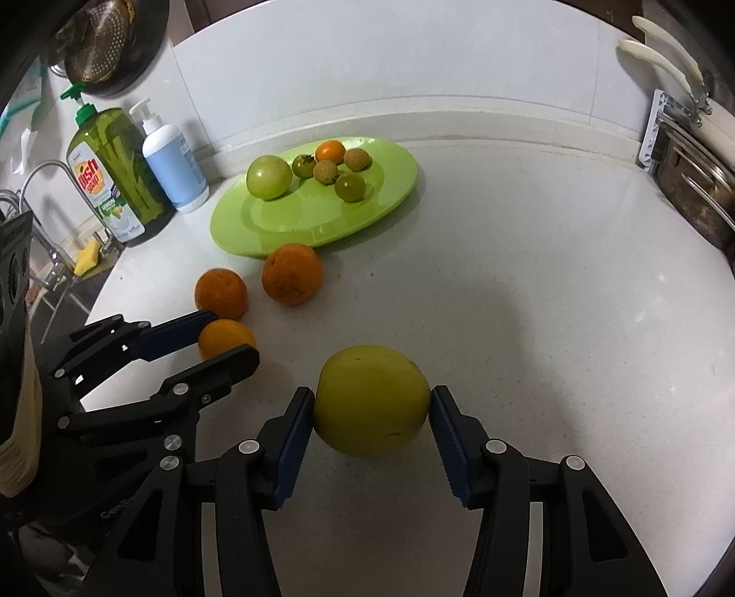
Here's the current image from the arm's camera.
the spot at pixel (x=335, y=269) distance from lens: 8.3 in
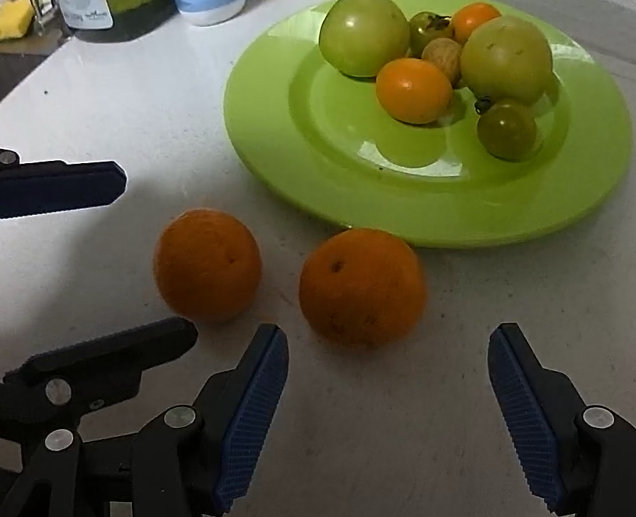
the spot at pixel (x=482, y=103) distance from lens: 7.5 in
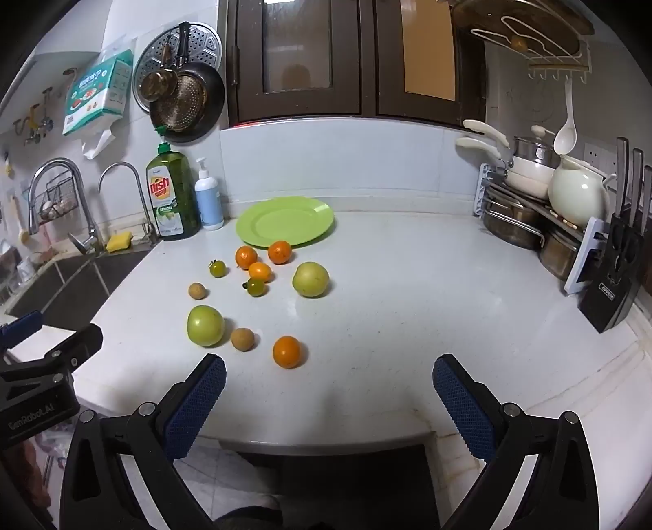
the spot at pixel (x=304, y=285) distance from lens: 13.3 in
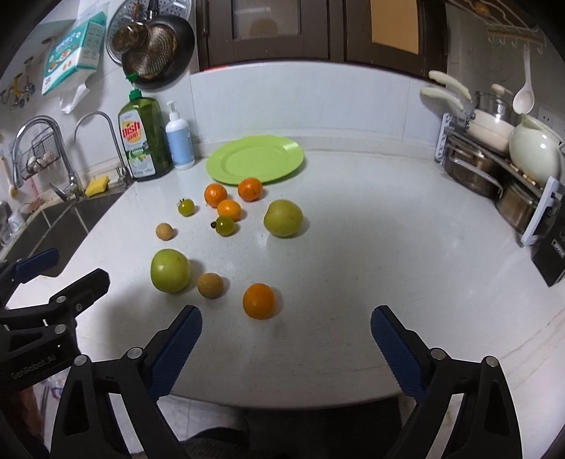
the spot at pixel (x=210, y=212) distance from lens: 14.1 in
